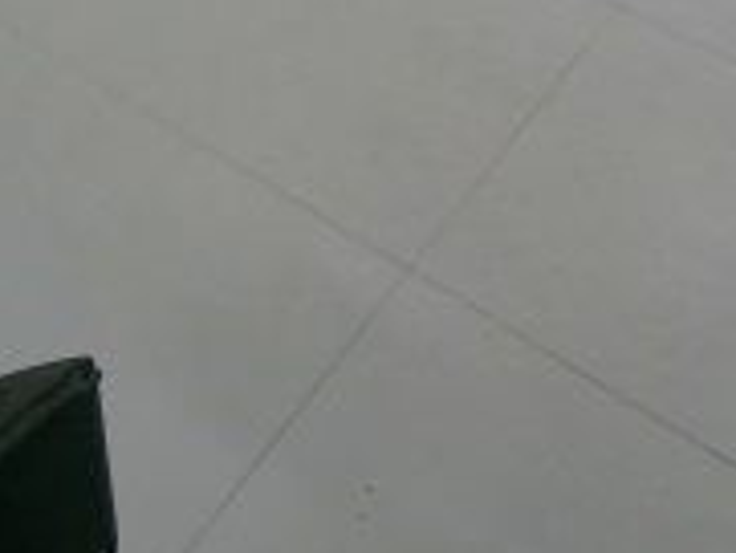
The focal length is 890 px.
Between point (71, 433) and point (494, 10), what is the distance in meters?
0.180

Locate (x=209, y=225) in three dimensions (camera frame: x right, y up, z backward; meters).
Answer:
(-0.037, 0.012, -0.216)

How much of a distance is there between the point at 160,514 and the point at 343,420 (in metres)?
0.042

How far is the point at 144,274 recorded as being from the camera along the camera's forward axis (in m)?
0.212

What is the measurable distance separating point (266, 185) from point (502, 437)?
85mm

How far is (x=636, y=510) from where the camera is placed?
6.74 inches

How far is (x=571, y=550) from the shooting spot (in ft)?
0.556

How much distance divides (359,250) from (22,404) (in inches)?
5.04

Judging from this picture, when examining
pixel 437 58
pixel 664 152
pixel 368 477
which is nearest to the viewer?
pixel 368 477

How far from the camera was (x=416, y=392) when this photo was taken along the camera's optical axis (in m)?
0.190

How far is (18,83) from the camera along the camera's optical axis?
9.60 inches

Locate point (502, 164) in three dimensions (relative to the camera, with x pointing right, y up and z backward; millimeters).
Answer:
(33, 27, -212)

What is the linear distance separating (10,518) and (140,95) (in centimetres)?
17.5

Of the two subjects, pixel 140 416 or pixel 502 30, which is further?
pixel 502 30

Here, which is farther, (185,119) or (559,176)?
(185,119)

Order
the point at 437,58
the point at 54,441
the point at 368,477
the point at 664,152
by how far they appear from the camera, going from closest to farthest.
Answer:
the point at 54,441 → the point at 368,477 → the point at 664,152 → the point at 437,58

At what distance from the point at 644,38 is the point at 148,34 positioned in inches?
5.11

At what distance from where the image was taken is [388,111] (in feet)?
0.736

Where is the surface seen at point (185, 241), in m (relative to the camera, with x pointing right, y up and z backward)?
(-0.042, 0.008, -0.215)

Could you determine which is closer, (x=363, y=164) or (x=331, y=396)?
(x=331, y=396)

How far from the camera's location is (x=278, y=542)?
0.587 ft

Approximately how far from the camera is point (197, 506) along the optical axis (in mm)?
185

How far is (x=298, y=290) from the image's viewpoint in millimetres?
205
